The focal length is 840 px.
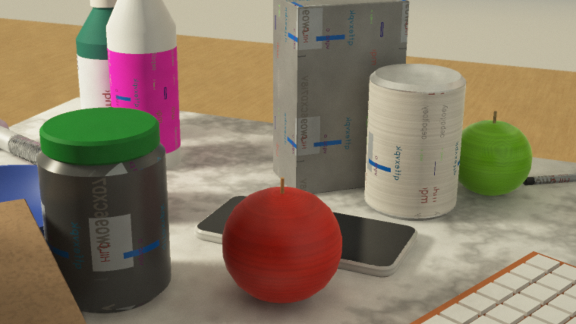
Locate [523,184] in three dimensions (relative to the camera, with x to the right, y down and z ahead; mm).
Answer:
(204, 20, 733)

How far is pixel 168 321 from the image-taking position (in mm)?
517

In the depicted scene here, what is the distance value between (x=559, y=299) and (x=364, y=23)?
0.271 metres

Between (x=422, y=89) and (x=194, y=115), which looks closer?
(x=422, y=89)

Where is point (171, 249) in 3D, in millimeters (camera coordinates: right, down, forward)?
(-85, 64, 610)

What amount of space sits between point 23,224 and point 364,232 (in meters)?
0.252

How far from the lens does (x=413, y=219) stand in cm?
65.8

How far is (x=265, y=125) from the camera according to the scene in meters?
0.883

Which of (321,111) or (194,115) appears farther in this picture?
(194,115)

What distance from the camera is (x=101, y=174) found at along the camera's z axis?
0.488 m

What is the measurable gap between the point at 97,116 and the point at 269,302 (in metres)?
0.162

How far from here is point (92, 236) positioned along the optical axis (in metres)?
0.500

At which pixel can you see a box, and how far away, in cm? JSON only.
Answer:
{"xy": [329, 81], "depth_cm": 67.9}

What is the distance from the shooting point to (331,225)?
52.1 cm

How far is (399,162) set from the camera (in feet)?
2.106

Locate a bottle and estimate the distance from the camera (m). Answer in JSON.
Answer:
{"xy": [145, 56], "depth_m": 0.717}

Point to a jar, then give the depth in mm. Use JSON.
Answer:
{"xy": [106, 206], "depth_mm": 494}

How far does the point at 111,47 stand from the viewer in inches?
28.57

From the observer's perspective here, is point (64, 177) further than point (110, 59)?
No

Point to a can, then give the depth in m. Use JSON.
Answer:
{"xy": [413, 140], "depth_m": 0.633}

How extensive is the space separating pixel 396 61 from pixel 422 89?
79mm
